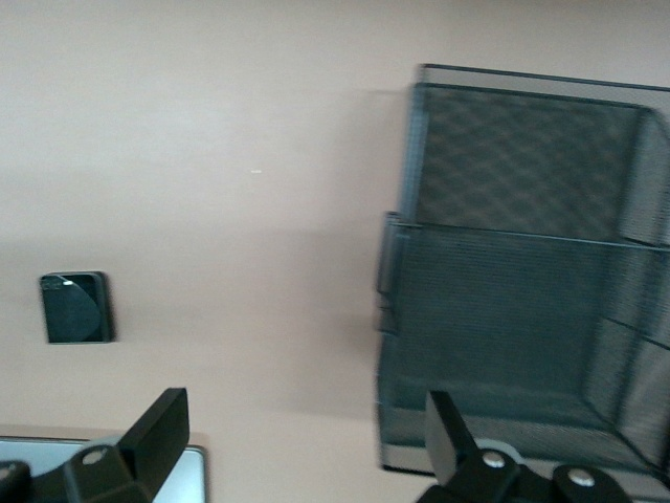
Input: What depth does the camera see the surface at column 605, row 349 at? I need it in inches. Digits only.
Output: 17.0
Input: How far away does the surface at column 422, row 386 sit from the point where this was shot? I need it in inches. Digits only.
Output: 17.7
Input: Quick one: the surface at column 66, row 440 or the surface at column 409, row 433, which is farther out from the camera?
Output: surface at column 66, row 440
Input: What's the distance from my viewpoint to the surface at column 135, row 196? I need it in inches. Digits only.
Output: 17.7
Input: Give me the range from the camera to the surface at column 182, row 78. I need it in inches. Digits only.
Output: 16.8
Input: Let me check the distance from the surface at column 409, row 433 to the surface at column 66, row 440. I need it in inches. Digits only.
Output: 17.1
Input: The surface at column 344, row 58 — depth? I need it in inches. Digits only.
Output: 16.4
